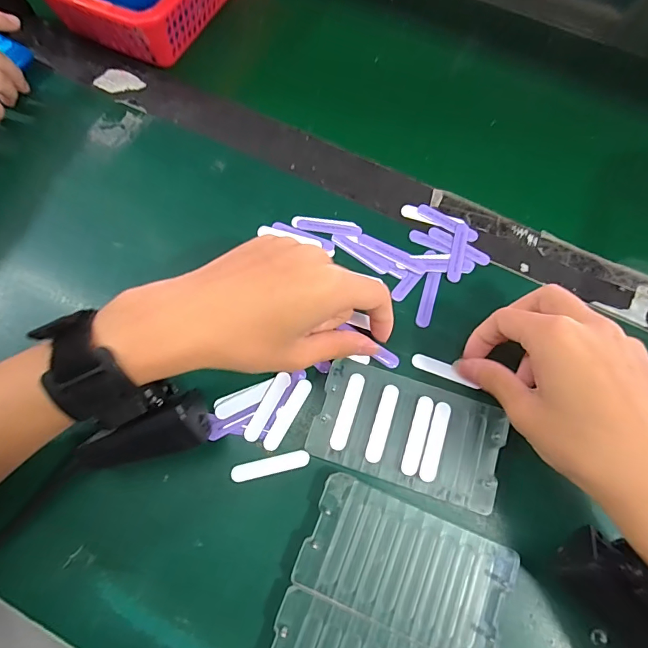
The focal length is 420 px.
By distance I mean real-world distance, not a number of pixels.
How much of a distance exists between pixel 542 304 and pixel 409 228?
0.380 feet

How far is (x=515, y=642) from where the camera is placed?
0.250 meters

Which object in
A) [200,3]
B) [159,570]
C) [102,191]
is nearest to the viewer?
[159,570]

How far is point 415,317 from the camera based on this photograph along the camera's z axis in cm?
31.3

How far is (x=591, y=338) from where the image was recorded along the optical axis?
220mm

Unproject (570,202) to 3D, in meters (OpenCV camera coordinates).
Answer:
(0.213, -0.105, 0.366)

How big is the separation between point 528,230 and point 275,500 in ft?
0.912

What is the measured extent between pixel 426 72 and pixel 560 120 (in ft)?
0.425

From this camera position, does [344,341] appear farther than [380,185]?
No

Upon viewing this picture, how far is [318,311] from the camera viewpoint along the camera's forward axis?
0.759ft

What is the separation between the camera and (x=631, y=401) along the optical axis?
0.665 feet

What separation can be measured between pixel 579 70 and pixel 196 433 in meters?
0.451

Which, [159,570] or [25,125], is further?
[25,125]

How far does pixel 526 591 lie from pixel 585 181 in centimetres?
32.2

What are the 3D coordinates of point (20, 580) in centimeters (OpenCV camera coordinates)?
(-18.6, 15.7, 25.9)

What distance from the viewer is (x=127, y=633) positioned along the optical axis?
0.249m

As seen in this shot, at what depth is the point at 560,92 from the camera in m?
0.387

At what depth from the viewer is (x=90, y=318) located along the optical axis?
0.731 feet

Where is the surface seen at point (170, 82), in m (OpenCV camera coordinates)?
(-0.138, -0.217, 0.380)

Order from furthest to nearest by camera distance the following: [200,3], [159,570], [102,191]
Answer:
[200,3]
[102,191]
[159,570]

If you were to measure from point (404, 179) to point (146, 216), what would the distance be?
20.9 centimetres

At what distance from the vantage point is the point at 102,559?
0.853 feet
